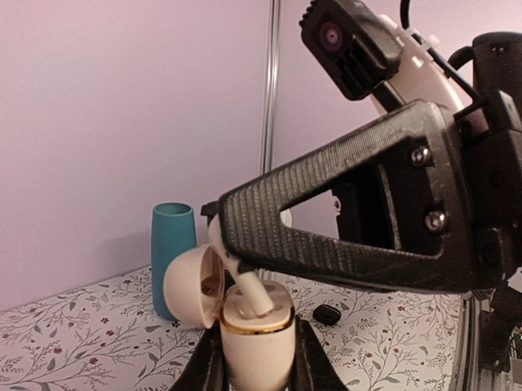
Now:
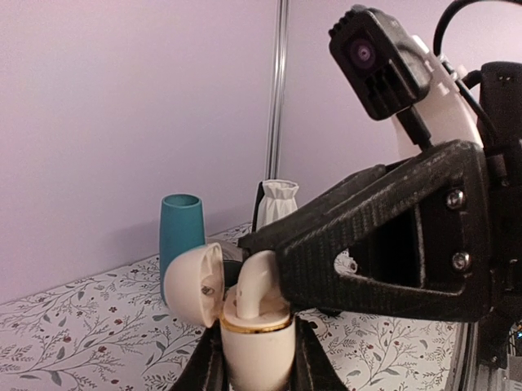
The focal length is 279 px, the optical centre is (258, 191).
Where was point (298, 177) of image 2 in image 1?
hidden
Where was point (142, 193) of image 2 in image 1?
[134, 202]
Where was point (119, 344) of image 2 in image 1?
[111, 355]
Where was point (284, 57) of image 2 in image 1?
[276, 65]
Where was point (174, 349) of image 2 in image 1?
[167, 361]
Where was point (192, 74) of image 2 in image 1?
[183, 82]
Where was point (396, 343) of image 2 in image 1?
[396, 350]
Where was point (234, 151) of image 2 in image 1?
[227, 160]
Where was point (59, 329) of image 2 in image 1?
[50, 340]
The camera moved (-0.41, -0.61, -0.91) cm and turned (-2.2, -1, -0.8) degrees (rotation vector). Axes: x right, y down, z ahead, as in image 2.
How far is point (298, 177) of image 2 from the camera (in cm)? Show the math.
Same point in image 1: hidden, so can't triangulate
Depth by eye: about 92.2 cm
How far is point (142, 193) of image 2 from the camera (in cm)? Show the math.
Same point in image 1: (134, 202)
Lens distortion: too large to triangulate
Depth by eye: about 62.8 cm
